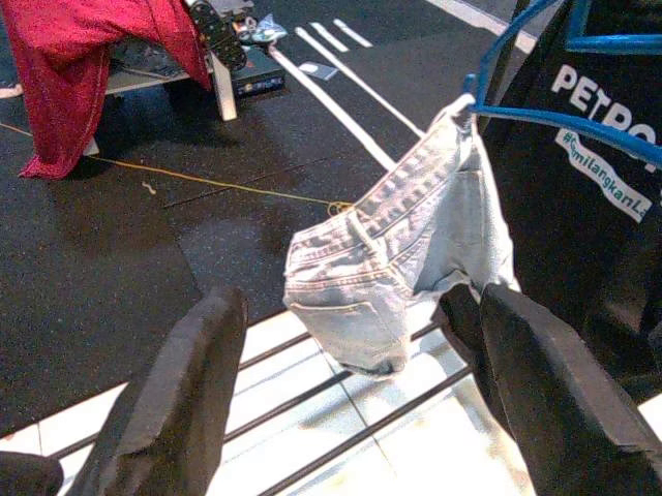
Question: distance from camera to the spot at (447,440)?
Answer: It's about 33.8 in away.

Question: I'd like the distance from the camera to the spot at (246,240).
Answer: About 42.4 in from the camera.

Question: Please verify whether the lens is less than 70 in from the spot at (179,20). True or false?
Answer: true

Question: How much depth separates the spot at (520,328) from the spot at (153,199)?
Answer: The spot at (153,199) sits 41.6 in further back.

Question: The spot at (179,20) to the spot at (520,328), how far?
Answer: 44.9 in or so.

